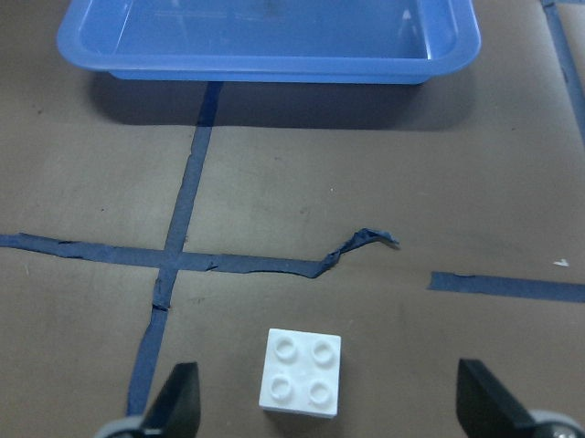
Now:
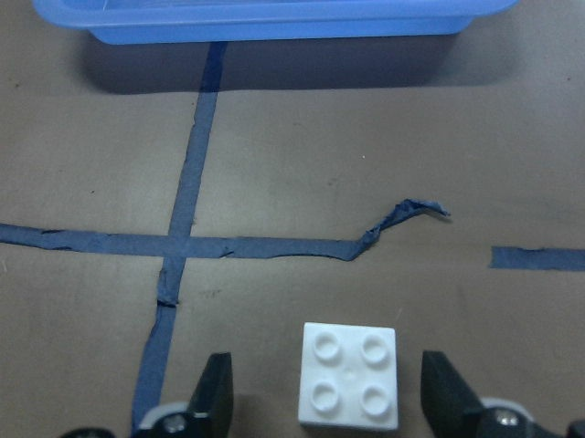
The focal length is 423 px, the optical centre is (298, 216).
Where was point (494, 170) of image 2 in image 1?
[440, 206]
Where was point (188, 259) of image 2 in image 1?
[180, 271]
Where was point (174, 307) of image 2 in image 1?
[166, 310]
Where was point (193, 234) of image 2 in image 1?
[184, 250]
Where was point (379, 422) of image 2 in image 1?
[322, 409]
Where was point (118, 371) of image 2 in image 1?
[118, 361]
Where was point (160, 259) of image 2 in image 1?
[156, 270]
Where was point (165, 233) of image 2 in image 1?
[162, 248]
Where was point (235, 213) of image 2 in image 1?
[221, 233]
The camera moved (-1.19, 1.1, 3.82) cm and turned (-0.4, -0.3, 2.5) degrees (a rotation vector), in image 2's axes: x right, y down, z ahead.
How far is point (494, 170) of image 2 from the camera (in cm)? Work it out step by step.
Match in image 1: (440, 206)
Lens distortion: small
Without the rotation = (440, 206) rotated by (0.4, 0.3, -2.5) degrees = (442, 197)
Shift in x = 442 - 494 = -52 px
Pixels from centre = 442 - 298 = 144 px
Depth = (focal length * move right - pixels from centre * move ahead) / shift = (423 * (-1.19) - 144 * 3.82) / (-52) = (-503.37 - 550.08) / (-52) = -1053.45 / (-52) = 20.3 cm
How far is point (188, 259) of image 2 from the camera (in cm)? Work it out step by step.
Match in image 1: (180, 271)
Lens distortion: small
Without the rotation = (180, 271) rotated by (0.4, 0.3, -2.5) degrees = (185, 273)
Shift in y = 273 - 259 = 14 px
Pixels from centre = 273 - 216 = 57 px
Depth = (focal length * move down - pixels from centre * move ahead) / shift = (423 * 1.1 - 57 * 3.82) / 14 = (465.3 - 217.74) / 14 = 247.56 / 14 = 17.7 cm
